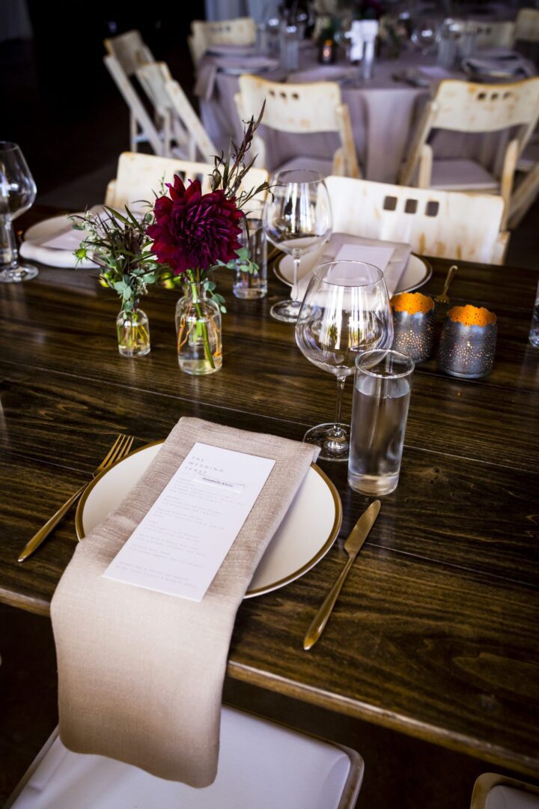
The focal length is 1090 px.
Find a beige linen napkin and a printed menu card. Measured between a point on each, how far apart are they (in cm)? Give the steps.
Beige linen napkin: at (161, 635), depth ≈ 98.0 cm
Printed menu card: at (192, 523), depth ≈ 108.1 cm
Gap across the image ≈ 9.2 cm
Depth gap = 108.1 − 98.0 = 10.1 cm
Total distance = √(gap across the image² + depth gap²) = √(9.2² + 10.1²) = 13.7 cm
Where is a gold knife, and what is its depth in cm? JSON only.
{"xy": [335, 589], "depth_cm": 103.2}
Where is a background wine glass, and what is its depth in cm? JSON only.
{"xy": [341, 334], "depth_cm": 115.8}
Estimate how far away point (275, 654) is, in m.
0.98
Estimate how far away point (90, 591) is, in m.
1.00
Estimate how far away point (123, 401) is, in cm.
134.3
